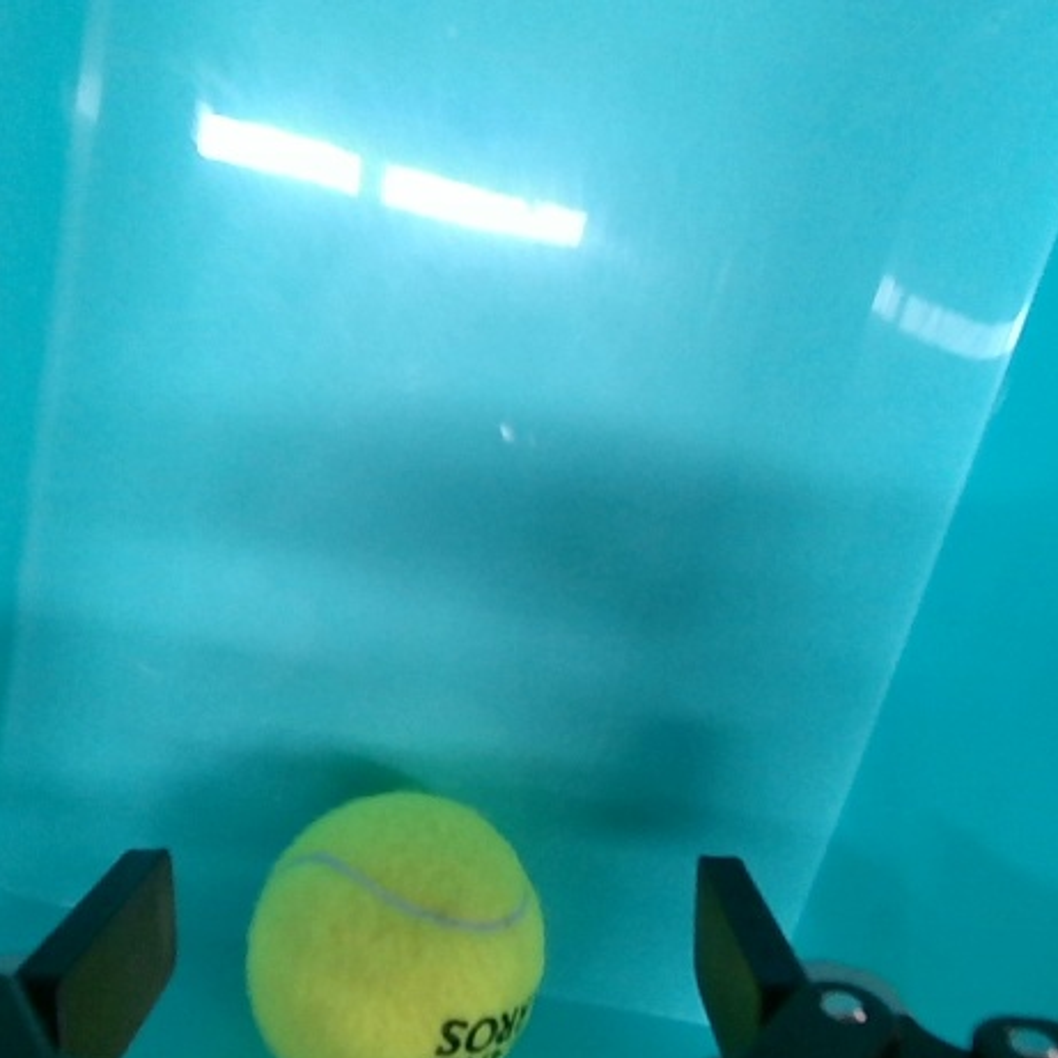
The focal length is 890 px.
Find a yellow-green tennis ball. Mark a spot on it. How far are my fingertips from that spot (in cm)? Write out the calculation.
Where the fingertips would meet: pixel (443, 877), depth: about 16.4 cm
Yellow-green tennis ball: pixel (400, 942), depth: about 18.4 cm
Ahead = object depth - fingertip depth = 18.4 - 16.4 = 2.0 cm
Right of the fingertips: about -1.0 cm
Down from the fingertips: about 2.1 cm
Distance = sqrt(ahead^2 + right^2 + down^2) = sqrt(2.0^2 + (-1.0)^2 + 2.1^2) = 3.1 cm
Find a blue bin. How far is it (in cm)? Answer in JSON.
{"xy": [1047, 574], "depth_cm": 19.3}
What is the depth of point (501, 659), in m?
0.226
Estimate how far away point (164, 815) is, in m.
0.232
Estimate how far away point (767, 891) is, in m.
0.247
